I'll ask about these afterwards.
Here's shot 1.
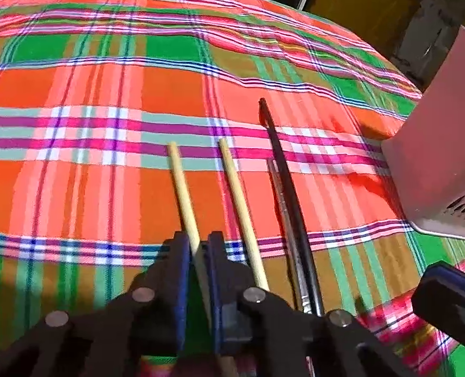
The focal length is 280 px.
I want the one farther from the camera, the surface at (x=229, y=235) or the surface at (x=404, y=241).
the surface at (x=404, y=241)

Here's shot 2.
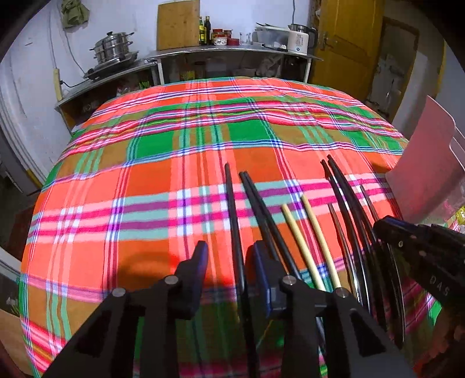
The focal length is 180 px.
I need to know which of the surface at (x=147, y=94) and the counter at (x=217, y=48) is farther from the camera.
the counter at (x=217, y=48)

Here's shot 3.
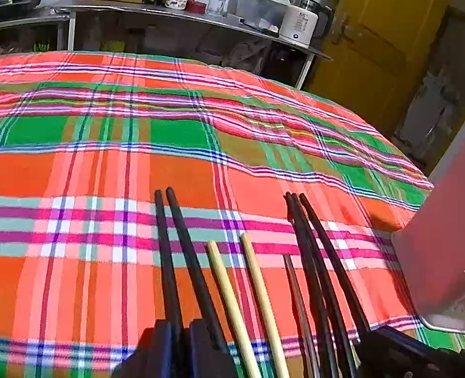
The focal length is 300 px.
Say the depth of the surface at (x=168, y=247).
146 mm

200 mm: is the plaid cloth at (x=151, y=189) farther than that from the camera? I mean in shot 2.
no

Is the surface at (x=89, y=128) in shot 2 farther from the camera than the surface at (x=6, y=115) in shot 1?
yes

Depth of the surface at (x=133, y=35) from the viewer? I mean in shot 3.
1215 mm

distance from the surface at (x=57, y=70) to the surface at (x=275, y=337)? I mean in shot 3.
377 mm

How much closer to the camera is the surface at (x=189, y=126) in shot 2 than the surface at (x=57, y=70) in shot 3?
105 mm

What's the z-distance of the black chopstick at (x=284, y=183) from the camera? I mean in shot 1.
164 mm

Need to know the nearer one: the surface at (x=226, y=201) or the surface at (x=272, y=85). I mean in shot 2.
the surface at (x=226, y=201)

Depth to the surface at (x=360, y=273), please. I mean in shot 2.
110 mm

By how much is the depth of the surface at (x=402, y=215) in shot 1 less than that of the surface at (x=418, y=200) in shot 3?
143 mm

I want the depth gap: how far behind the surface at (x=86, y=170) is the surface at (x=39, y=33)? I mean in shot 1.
46 mm

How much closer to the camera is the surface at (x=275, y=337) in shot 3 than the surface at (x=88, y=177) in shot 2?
35 mm

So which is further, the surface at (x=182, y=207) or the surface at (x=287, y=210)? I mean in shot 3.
the surface at (x=287, y=210)

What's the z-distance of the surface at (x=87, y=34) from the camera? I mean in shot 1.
185 mm

